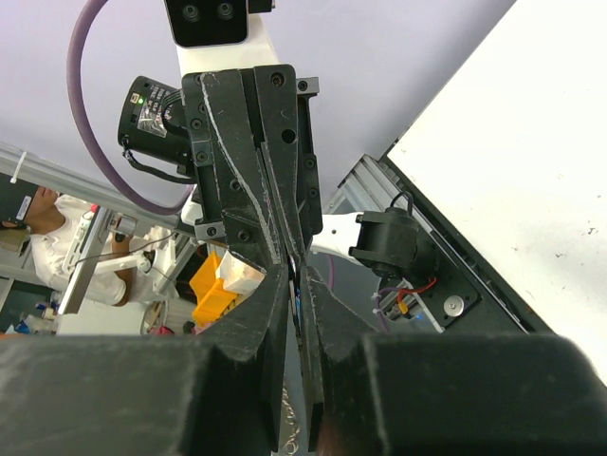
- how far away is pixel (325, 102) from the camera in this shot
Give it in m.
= 0.688
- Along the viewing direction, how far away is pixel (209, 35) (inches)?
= 8.1
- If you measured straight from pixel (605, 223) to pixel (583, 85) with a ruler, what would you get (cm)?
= 19.7
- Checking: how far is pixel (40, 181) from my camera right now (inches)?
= 23.0
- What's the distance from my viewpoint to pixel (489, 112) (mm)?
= 581
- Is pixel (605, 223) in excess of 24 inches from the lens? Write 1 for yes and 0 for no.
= 0
